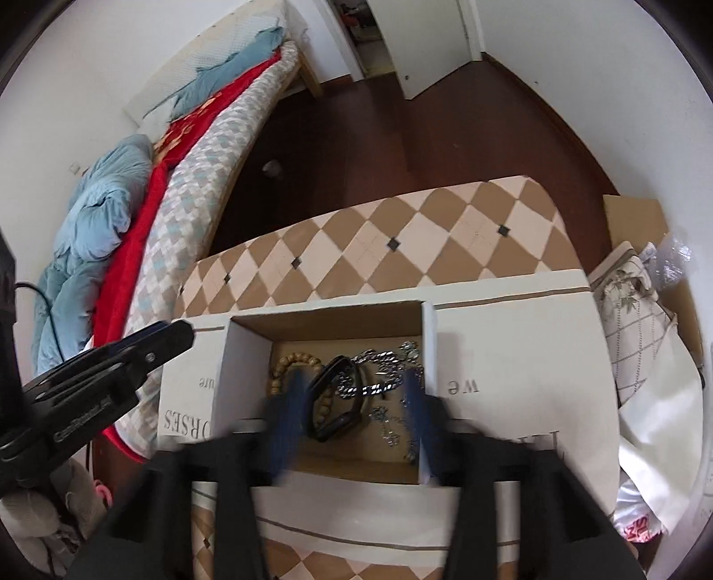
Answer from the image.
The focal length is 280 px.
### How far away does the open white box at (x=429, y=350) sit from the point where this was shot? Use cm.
16.6 centimetres

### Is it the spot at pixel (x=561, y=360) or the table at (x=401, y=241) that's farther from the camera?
the table at (x=401, y=241)

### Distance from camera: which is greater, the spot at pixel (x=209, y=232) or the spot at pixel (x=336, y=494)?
the spot at pixel (x=209, y=232)

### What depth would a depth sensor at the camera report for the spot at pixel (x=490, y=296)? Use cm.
23.2 centimetres

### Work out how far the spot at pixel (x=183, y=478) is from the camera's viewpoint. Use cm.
5.9 centimetres

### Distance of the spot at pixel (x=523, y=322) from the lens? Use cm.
21.2 centimetres

